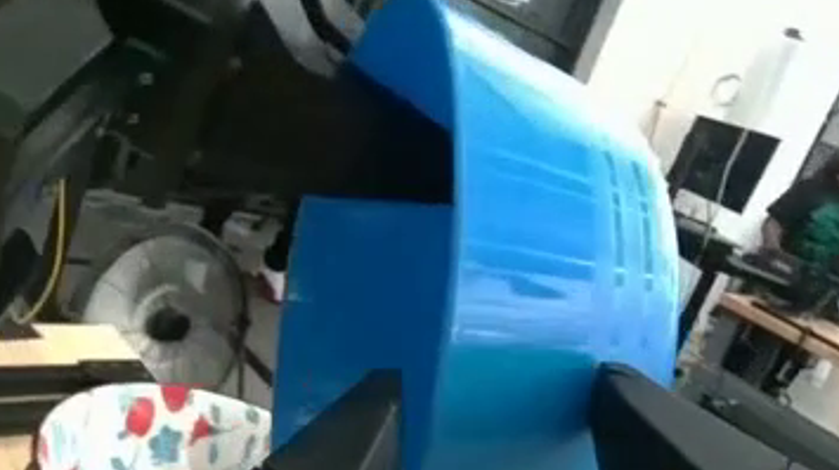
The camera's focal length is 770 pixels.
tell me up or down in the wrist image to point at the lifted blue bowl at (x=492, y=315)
up

